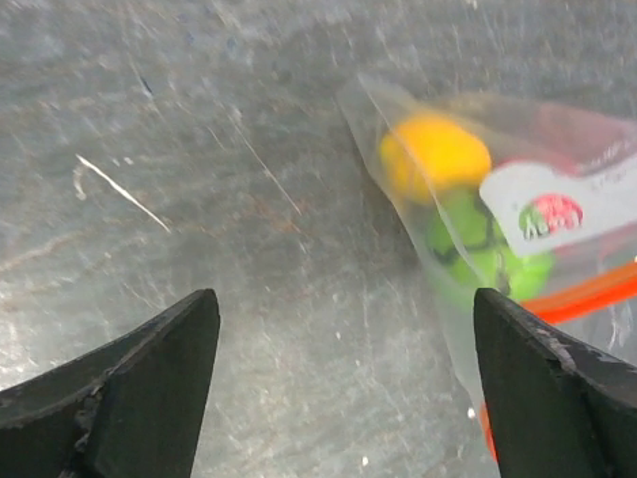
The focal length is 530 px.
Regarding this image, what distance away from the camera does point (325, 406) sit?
14.93 inches

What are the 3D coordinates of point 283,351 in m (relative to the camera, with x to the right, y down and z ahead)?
(-0.024, 0.077, 0.369)

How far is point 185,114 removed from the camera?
1.144ft

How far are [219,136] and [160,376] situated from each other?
10.61 inches

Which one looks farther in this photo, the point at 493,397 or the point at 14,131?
the point at 14,131

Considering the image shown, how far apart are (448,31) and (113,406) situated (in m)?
0.410

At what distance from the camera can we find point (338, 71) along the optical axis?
1.267 ft

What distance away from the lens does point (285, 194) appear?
0.371 m

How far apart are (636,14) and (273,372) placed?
1.582 ft

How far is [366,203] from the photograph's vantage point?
0.392 m

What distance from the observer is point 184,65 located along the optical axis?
0.349 m

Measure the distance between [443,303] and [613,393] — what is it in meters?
0.345

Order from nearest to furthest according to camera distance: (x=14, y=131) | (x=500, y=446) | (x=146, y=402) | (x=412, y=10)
1. (x=146, y=402)
2. (x=500, y=446)
3. (x=14, y=131)
4. (x=412, y=10)

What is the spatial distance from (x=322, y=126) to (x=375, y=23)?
0.306 feet

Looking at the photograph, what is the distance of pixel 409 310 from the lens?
1.323ft

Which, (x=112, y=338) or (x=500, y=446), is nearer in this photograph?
(x=500, y=446)

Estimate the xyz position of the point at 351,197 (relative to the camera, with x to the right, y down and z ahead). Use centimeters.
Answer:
(2.4, -3.0, 38.8)

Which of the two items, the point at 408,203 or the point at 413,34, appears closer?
the point at 408,203

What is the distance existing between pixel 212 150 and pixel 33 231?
0.117 meters

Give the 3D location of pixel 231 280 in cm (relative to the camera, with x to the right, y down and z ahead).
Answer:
(-5.7, 2.7, 35.8)

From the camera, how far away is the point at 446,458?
1.357 feet

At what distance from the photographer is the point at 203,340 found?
13.6 centimetres

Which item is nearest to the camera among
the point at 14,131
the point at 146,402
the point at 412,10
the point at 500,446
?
the point at 146,402
